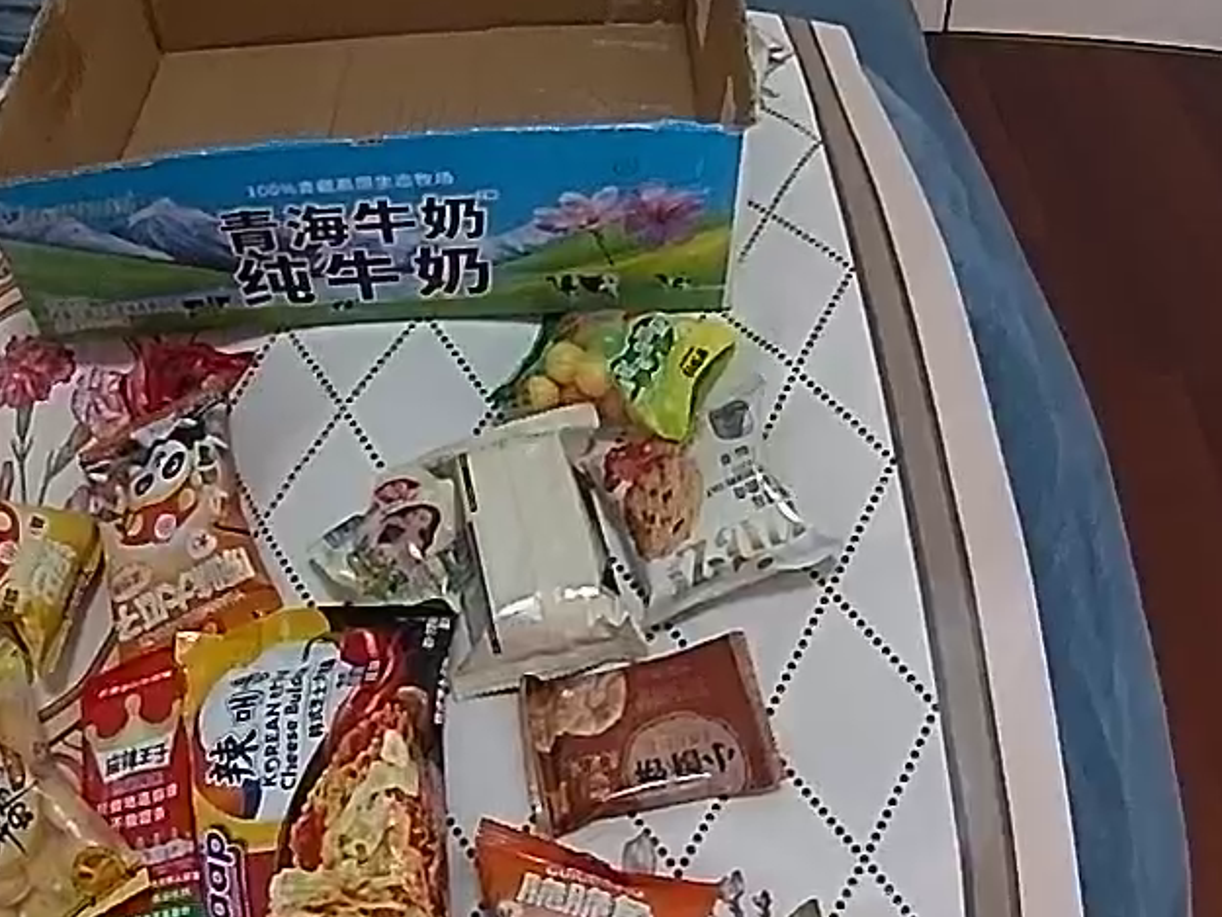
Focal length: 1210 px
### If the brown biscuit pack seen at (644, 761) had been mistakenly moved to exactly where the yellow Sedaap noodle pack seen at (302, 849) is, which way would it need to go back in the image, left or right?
Right

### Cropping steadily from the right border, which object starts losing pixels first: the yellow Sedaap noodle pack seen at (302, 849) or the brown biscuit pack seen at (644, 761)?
The brown biscuit pack

